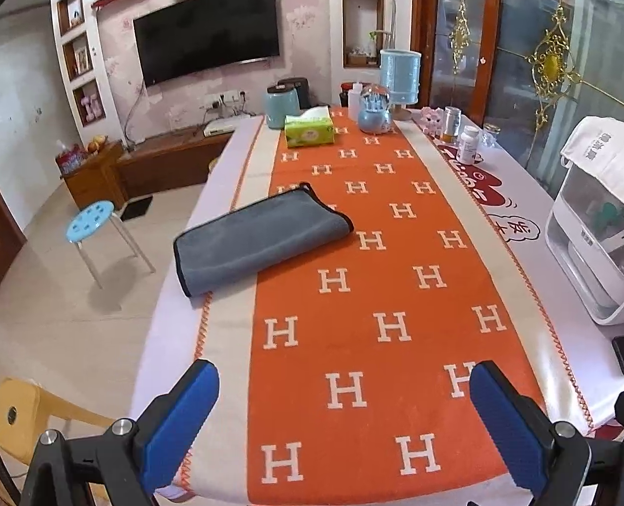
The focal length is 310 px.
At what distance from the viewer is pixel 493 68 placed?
807mm

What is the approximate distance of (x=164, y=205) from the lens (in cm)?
215.0

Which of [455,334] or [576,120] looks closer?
[455,334]

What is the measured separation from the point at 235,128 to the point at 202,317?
1948mm

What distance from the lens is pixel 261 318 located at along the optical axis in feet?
1.389

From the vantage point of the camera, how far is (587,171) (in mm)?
319

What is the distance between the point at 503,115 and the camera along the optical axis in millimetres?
831

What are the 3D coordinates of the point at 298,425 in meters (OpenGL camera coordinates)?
(-0.019, -0.196, -0.309)

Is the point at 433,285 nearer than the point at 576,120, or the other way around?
the point at 433,285

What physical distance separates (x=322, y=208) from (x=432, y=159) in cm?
38.7

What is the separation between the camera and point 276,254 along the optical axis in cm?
49.3

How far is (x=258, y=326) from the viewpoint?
0.415m

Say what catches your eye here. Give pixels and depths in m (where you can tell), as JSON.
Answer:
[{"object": "grey towel", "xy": [257, 236], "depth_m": 0.536}, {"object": "yellow chair", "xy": [29, 417]}, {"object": "tissue box", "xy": [309, 127], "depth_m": 0.799}, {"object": "orange runner", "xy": [382, 317], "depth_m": 0.410}]

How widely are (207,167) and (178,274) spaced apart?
6.446ft

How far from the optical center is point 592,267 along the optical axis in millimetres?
336

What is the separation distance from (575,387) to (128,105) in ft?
10.078

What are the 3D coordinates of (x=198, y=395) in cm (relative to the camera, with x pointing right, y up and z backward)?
(-4.1, -4.8, -9.3)

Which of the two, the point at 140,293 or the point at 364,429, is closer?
the point at 364,429
